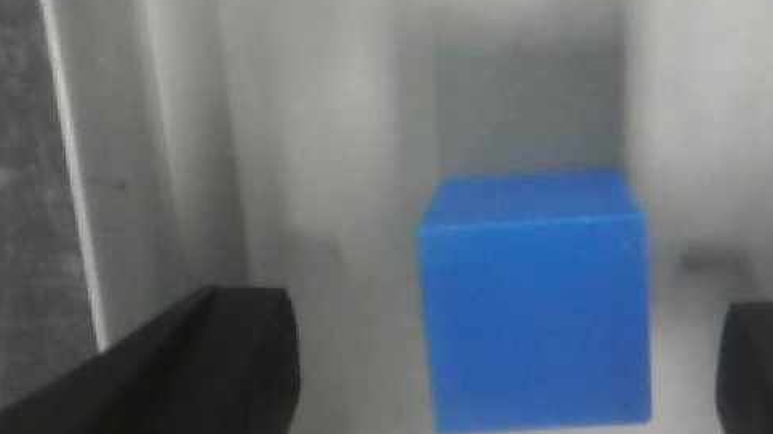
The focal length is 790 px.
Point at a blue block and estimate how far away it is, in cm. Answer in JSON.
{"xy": [532, 258], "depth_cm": 12.6}
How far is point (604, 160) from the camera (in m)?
0.153
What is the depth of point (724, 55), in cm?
14.8
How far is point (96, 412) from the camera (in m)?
0.081
